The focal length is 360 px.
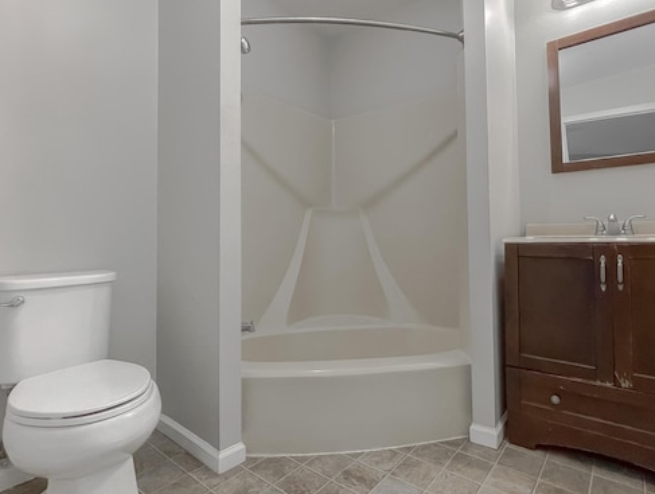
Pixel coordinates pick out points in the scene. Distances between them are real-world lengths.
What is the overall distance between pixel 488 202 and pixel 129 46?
1789mm

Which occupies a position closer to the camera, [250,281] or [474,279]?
[474,279]

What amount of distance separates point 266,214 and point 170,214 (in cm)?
73

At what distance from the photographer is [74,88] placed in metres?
1.56

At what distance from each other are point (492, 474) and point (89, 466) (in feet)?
4.32

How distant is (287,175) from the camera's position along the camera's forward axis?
248 cm

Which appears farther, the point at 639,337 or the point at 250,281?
the point at 250,281

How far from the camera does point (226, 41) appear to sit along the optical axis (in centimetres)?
144

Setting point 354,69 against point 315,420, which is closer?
point 315,420

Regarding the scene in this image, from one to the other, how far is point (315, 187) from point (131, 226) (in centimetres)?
129

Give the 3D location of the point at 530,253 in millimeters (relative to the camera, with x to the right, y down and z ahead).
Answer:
(857, 27, 1486)

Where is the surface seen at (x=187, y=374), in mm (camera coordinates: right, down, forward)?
(-595, 546, 1624)

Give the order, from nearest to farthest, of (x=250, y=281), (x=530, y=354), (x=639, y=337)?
1. (x=639, y=337)
2. (x=530, y=354)
3. (x=250, y=281)

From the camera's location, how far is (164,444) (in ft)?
5.46

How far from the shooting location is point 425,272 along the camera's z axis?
2.34 metres

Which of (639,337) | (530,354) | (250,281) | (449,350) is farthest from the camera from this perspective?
(250,281)

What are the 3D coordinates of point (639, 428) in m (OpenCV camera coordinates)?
(1.11, 0.64, 1.25)

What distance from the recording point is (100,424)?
0.99m

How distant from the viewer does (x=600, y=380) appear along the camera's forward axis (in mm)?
1319

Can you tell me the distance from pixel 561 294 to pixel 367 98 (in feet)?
6.22

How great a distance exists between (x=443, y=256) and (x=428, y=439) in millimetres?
1066

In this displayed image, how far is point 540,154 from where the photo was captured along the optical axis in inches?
73.5

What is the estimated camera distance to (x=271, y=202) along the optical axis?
7.85 feet
